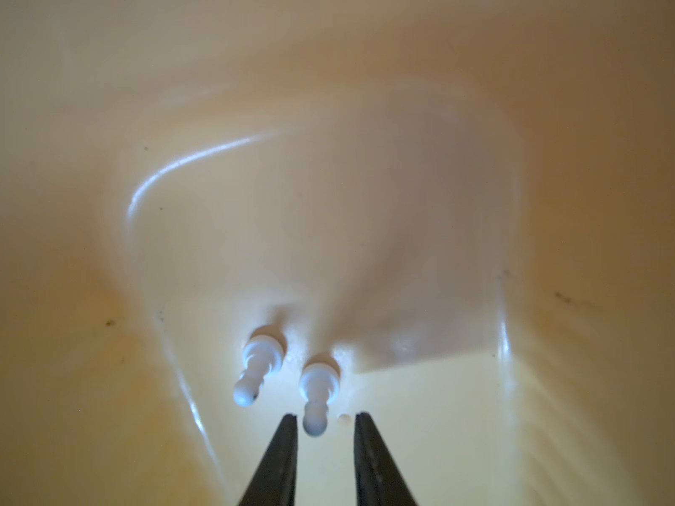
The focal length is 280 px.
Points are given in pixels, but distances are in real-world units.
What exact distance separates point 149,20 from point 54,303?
8.3cm

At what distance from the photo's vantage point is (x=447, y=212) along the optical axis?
0.307ft

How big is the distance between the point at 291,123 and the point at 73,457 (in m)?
0.112

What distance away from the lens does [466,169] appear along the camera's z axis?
0.090 meters

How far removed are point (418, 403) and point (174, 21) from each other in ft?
0.485

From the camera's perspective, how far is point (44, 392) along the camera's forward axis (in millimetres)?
73

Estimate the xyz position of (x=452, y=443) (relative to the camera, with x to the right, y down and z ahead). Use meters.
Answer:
(0.048, 0.075, 0.117)

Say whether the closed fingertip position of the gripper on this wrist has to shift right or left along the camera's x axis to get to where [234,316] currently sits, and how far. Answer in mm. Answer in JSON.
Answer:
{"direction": "left", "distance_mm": 34}

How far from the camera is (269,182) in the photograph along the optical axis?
9.2 cm

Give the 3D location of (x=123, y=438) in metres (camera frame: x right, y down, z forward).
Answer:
(-0.074, 0.060, 0.092)

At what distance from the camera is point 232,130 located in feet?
0.285

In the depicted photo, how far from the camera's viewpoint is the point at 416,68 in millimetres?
86

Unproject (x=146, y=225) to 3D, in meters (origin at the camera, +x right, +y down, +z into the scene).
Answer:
(-0.067, -0.009, 0.096)

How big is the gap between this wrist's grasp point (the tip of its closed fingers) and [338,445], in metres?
0.037

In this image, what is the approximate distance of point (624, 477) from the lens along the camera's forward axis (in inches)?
2.87

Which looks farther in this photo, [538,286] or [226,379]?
[226,379]

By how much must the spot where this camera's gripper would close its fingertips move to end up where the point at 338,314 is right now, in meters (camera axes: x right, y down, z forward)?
(0.005, -0.033, 0.012)

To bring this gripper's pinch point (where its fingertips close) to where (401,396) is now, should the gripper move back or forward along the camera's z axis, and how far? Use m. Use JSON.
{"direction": "forward", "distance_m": 0.021}

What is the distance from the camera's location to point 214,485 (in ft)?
0.406

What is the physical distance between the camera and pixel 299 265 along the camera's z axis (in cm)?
9.9

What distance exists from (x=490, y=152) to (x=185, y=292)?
4.36 inches

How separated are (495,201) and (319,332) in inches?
2.84

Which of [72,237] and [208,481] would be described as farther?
[208,481]

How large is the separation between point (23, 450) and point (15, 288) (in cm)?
3.9

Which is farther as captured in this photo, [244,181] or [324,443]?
[324,443]
